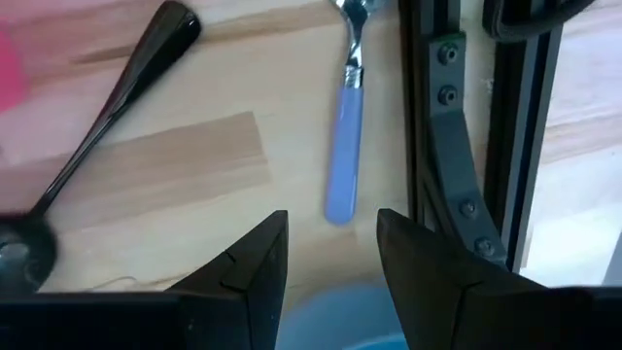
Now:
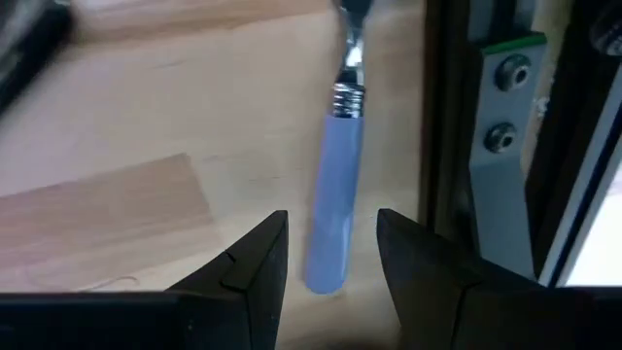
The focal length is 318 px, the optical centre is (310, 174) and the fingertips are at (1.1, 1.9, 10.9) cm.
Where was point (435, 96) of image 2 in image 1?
[410, 74]
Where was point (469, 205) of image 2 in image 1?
[433, 142]
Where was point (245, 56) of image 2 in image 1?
[291, 50]
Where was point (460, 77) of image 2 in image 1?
[419, 58]
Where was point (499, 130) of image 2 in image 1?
[445, 90]
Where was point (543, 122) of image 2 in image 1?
[492, 96]
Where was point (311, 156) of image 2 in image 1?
[330, 114]
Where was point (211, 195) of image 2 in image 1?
[266, 141]
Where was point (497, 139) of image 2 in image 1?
[444, 95]
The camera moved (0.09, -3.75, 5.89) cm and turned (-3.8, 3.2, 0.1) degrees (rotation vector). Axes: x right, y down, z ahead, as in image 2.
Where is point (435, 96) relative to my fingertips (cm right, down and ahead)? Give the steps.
Match in image 1: (410, 74)
Lens distortion: small
With the camera's turn undone = (410, 74) rotated by (3.8, -3.2, -0.1) degrees = (393, 52)
Disparity in y = 52 - 96 = -44 px
Pixels from centre = 52 - 174 = -122 px
Depth = (focal length × move down - pixels from centre × move ahead) / disparity = (318 × (-3.75) - (-122) × 5.89) / (-44) = (-1192.5 - (-718.58)) / (-44) = -473.92 / (-44) = 10.8 cm
Right of the camera = (x - centre x) × depth / focal length = (435 - 310) × 10.8 / 318 = 4.2 cm
Down from the camera = (y - centre y) × depth / focal length = (96 - 174) × 10.8 / 318 = -2.6 cm
From the fingertips = (right, down, depth) - fingertips = (4.2, -2.6, 10.8) - (1.1, 1.9, 10.9) = (3.1, -4.5, -0.1) cm
Would closing now pinch that exact spot? no
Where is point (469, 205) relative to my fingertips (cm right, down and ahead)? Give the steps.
Match in image 1: (433, 142)
Lens distortion: small
With the camera's turn undone = (433, 142) rotated by (3.8, -3.2, -0.1) degrees = (414, 121)
Disparity in y = 121 - 205 = -84 px
Pixels from centre = 121 - 174 = -53 px
Depth = (focal length × move down - pixels from centre × move ahead) / disparity = (318 × (-3.75) - (-53) × 5.89) / (-84) = (-1192.5 - (-312.17)) / (-84) = -880.33 / (-84) = 10.5 cm
Right of the camera = (x - centre x) × depth / focal length = (469 - 310) × 10.5 / 318 = 5.2 cm
Down from the camera = (y - centre y) × depth / focal length = (205 - 174) × 10.5 / 318 = 1.0 cm
From the fingertips = (right, down, depth) - fingertips = (5.2, 1.0, 10.5) - (1.1, 1.9, 10.9) = (4.1, -0.9, -0.4) cm
Would closing now pinch that exact spot? maybe
